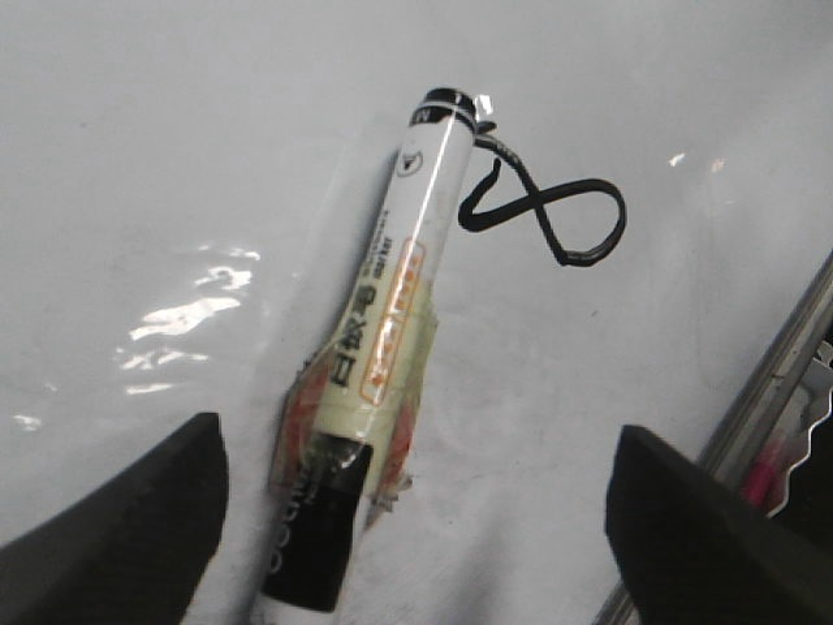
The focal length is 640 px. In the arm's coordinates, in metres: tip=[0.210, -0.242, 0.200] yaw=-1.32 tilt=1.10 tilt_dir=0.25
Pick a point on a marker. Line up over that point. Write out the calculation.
Marker: at (374, 352)
Going straight down, the gripper lands at: (407, 569)
Error right in the image ≈ -0.008 m
Error up in the image ≈ 0.021 m
Image right, in the arm's axes = (cos(yaw), sin(yaw)) = (cos(-1.32), sin(-1.32)) = (0.248, -0.969)
Image up, in the arm's axes = (-sin(yaw), cos(yaw)) = (0.969, 0.248)
Move = error right × image right + error up × image up = -0.008 × (0.248, -0.969) + 0.021 × (0.969, 0.248) = (0.018, 0.013) m
New position = tip + move = (0.210, -0.242) + (0.018, 0.013) = (0.228, -0.229) m
Length of the move = √(0.018² + 0.013²) = 0.022 m
Lined up already (within 0.02 m)? 0.022 ≥ 0.02, so no
